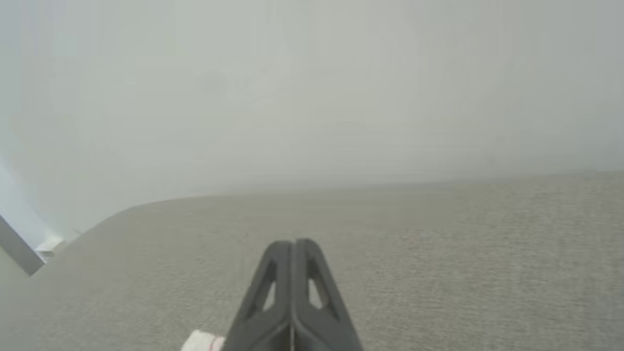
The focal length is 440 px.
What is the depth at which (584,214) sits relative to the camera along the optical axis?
25.2 centimetres

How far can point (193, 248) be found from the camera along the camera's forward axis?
1.363ft

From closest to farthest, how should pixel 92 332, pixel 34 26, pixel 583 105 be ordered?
pixel 92 332
pixel 583 105
pixel 34 26

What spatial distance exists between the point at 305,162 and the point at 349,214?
20.9 centimetres

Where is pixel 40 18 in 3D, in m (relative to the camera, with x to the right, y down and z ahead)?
(-0.373, -0.215, 0.631)

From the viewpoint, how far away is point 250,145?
583 mm

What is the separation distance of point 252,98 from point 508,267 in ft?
1.276

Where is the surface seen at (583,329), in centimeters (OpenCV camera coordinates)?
(11.6, 6.5, 17.9)

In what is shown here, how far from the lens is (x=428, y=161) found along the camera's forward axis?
0.488m

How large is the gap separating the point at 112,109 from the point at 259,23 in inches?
11.49

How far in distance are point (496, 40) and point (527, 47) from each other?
2.6 centimetres

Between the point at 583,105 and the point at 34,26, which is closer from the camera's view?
the point at 583,105

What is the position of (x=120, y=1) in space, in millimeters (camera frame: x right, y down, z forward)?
(-231, -209, 561)

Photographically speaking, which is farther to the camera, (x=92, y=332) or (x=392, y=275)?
(x=92, y=332)

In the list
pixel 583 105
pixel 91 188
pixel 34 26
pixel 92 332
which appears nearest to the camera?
pixel 92 332

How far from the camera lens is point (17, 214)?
946 mm

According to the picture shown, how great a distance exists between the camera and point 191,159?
64.3 cm

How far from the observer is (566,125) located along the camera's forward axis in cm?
41.4

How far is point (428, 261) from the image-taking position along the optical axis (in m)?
0.262

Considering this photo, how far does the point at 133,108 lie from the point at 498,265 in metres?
0.556

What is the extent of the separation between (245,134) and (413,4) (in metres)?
0.256

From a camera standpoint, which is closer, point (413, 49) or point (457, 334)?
point (457, 334)

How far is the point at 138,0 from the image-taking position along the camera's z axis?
54.9 centimetres
